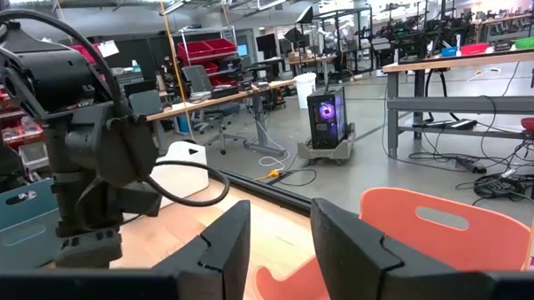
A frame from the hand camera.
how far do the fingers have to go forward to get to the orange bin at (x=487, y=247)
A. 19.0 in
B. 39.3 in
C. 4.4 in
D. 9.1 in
C. 4.4 in
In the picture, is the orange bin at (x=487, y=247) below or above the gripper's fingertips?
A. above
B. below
B. below
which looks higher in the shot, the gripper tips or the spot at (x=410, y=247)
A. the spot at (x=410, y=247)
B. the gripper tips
B. the gripper tips
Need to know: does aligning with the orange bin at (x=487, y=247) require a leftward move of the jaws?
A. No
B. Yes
A. No
